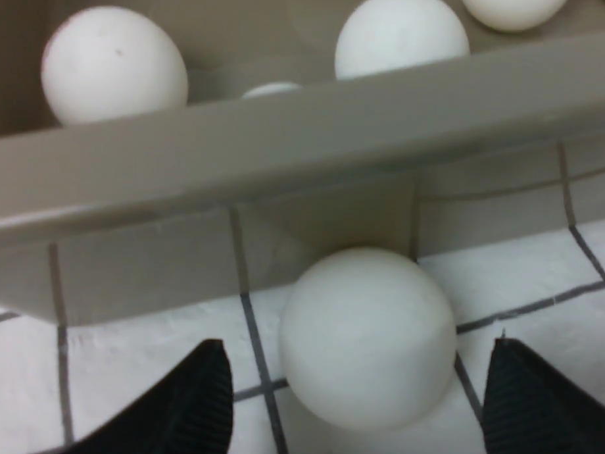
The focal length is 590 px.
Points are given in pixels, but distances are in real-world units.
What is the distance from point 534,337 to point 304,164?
0.346 ft

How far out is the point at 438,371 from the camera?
0.425 ft

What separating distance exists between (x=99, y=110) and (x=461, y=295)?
0.369 ft

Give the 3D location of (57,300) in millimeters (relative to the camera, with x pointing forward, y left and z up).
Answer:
(136, 54, -16)

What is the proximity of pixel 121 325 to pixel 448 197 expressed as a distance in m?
0.094

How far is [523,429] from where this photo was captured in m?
0.094

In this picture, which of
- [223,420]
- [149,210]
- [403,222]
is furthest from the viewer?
[403,222]

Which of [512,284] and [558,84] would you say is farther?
[512,284]

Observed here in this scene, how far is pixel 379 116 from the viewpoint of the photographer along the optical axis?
7.9cm

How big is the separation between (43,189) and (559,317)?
13.2 centimetres

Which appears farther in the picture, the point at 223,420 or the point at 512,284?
the point at 512,284

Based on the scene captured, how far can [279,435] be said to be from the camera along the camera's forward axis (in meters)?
0.144

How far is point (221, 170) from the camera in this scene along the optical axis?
76 millimetres

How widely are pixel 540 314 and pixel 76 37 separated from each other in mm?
147

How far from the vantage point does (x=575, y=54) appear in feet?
0.273

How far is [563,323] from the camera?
155 mm

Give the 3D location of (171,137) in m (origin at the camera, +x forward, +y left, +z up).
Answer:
(0.079, 0.017, 0.012)

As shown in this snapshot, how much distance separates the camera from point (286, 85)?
0.670 ft

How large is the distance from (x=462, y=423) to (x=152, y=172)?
0.340ft

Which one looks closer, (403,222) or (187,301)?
(403,222)

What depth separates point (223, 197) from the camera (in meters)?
0.077

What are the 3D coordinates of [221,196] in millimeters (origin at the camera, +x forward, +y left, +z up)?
(77, 10, 4)

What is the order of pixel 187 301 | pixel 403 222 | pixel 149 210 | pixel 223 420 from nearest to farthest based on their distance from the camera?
pixel 149 210 → pixel 223 420 → pixel 403 222 → pixel 187 301
